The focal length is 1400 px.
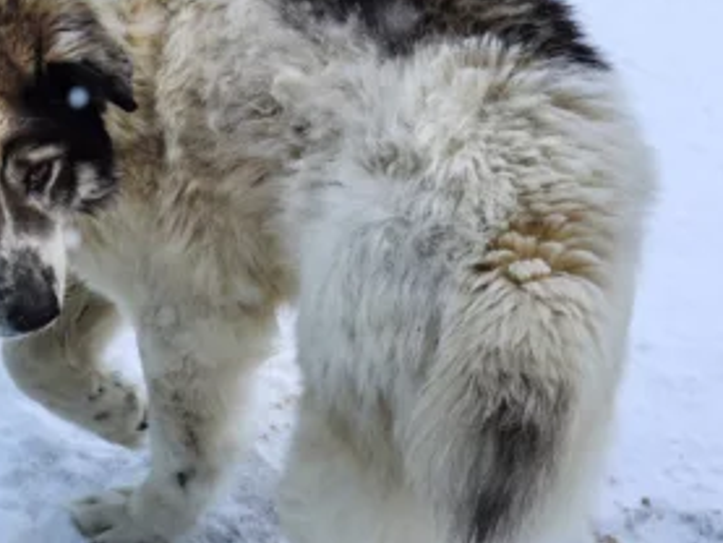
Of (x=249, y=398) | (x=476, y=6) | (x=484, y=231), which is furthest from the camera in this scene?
(x=249, y=398)

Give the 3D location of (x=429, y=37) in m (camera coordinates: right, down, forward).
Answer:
(0.12, -0.42, 2.62)

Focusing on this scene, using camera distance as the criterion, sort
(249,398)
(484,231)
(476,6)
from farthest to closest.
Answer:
(249,398) → (476,6) → (484,231)

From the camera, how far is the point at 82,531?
341 cm

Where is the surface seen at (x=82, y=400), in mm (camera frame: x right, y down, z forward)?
(-700, 322, 3454)

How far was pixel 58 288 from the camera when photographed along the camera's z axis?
2717 millimetres

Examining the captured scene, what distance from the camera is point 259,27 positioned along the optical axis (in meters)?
2.73

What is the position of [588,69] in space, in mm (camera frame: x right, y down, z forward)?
(396, -353, 2574)

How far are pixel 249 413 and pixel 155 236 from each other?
1.84ft

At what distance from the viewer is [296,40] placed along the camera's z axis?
270cm

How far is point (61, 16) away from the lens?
8.82 feet

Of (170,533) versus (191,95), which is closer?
(191,95)

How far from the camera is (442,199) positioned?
232 cm

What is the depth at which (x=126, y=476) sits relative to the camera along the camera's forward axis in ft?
12.0

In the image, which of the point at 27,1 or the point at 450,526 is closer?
the point at 450,526

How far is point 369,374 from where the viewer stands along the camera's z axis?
2356 mm

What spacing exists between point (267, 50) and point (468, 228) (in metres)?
0.66

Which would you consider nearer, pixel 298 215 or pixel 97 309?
pixel 298 215

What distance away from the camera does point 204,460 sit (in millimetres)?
3223

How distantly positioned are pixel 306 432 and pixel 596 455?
1.70 ft

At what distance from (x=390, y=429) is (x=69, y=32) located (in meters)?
0.98

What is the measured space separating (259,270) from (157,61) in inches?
18.3

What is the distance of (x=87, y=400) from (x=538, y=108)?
1532 millimetres
